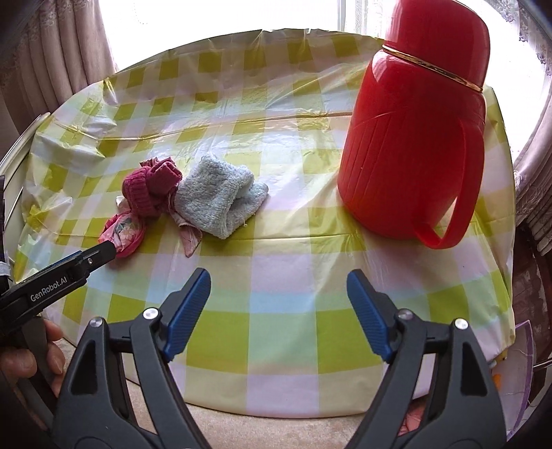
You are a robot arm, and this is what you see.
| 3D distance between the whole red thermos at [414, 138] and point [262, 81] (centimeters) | 40.3 |
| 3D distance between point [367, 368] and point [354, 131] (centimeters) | 20.3 |
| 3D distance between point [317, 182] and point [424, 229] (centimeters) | 13.8 |
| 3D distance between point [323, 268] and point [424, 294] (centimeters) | 10.8 |
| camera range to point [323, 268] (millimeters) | 188 |
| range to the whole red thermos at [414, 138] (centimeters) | 11.8 |
